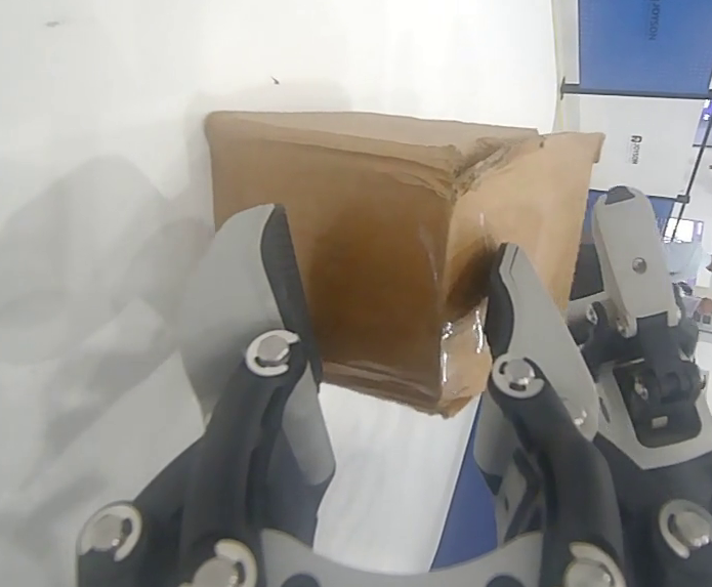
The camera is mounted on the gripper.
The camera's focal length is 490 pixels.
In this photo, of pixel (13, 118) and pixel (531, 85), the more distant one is pixel (531, 85).
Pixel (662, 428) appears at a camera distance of 18.8 cm.
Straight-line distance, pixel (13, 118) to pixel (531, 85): 47.7 cm.
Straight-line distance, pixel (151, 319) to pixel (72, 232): 3.4 cm.
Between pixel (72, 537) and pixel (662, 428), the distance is 20.5 cm.
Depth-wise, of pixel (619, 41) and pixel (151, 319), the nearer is pixel (151, 319).
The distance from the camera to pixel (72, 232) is 12.0 cm.
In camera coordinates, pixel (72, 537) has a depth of 13.8 cm.
